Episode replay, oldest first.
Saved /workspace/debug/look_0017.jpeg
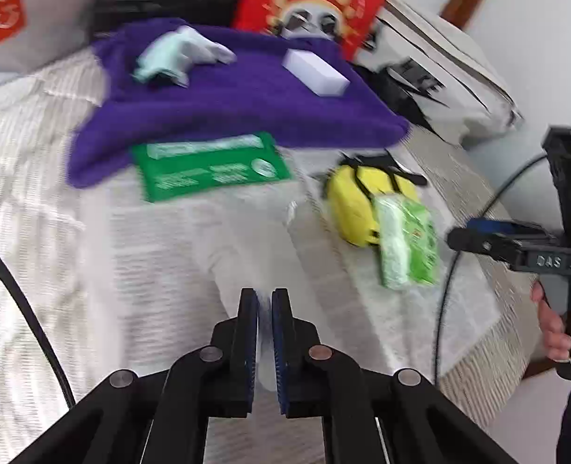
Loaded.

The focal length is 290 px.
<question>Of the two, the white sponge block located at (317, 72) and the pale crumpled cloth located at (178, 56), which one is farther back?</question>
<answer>The white sponge block.</answer>
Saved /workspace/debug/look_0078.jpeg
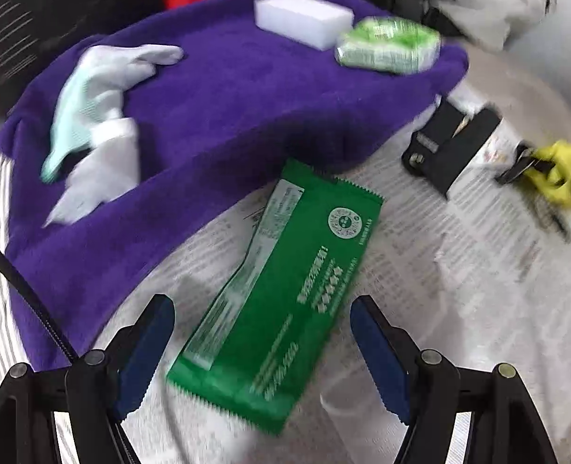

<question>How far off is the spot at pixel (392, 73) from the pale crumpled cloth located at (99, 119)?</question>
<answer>21.0 centimetres.</answer>
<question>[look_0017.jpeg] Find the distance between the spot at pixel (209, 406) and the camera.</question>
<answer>6.5 centimetres.</answer>
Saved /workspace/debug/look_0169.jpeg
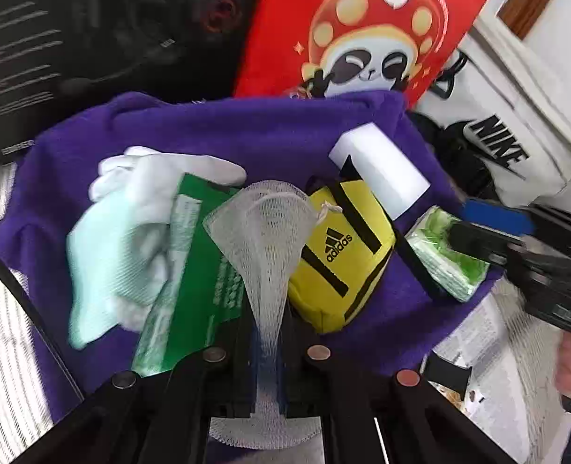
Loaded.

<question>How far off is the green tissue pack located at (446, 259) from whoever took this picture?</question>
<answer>19.8 centimetres.</answer>
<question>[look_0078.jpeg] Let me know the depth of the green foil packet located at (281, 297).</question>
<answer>12.6 centimetres.</answer>
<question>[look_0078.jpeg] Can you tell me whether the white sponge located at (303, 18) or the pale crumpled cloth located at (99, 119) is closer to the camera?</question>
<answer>The pale crumpled cloth.</answer>
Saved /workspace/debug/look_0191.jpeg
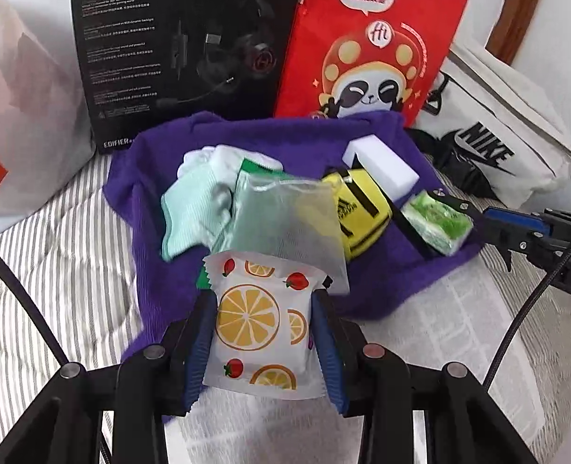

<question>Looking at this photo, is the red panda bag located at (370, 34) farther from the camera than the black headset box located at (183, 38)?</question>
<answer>Yep.</answer>
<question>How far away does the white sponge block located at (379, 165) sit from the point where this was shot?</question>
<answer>30.0 centimetres.</answer>
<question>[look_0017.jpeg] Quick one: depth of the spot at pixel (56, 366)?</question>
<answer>10.4 centimetres.</answer>
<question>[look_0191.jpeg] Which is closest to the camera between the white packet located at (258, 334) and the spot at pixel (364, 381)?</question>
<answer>The spot at pixel (364, 381).</answer>
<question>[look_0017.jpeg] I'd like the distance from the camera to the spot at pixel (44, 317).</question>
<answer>11.7 centimetres.</answer>
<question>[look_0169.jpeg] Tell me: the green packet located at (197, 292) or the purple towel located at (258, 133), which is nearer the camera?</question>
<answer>The green packet.</answer>
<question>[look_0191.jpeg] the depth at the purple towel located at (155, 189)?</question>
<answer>23.4 centimetres.</answer>
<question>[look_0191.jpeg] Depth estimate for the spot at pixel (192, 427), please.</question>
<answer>15.8 centimetres.</answer>
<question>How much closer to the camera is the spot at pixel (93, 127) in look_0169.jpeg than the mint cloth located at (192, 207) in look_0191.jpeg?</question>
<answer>7.1 centimetres.</answer>
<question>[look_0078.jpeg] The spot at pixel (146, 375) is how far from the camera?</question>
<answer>7.8 centimetres.</answer>
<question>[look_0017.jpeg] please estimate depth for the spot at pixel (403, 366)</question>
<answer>18.3 centimetres.</answer>
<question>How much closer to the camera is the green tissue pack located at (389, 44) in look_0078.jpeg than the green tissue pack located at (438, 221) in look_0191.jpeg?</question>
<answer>9.7 centimetres.</answer>
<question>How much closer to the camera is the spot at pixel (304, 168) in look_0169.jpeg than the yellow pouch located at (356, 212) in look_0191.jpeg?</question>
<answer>4.2 centimetres.</answer>
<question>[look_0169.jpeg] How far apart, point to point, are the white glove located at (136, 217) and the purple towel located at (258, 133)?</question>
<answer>12.8 centimetres.</answer>
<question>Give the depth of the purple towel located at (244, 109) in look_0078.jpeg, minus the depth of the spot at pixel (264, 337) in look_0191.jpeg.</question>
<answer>6.8 centimetres.</answer>
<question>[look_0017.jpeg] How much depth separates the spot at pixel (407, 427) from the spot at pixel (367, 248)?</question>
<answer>18.1 centimetres.</answer>
